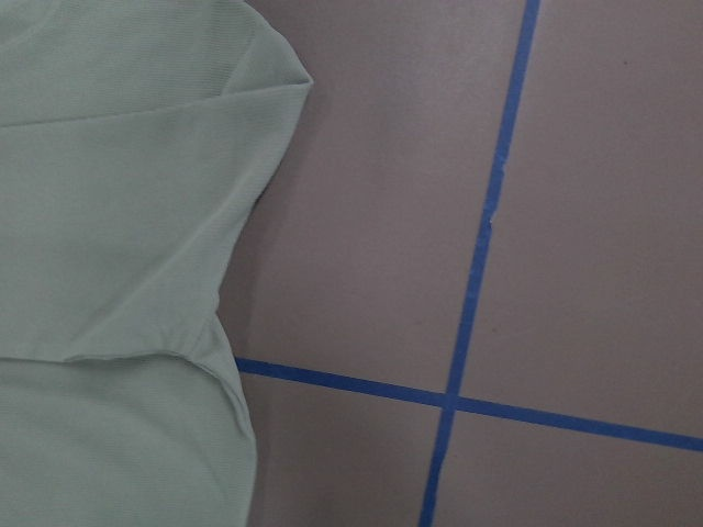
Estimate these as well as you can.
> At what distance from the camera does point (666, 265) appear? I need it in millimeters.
370 mm
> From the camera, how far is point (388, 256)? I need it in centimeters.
36.3 cm
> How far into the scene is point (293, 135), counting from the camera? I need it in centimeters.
36.1 cm
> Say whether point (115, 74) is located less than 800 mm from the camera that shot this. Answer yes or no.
yes
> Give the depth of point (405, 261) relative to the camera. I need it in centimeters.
36.4 cm
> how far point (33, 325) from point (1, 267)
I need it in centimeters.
4.6 cm
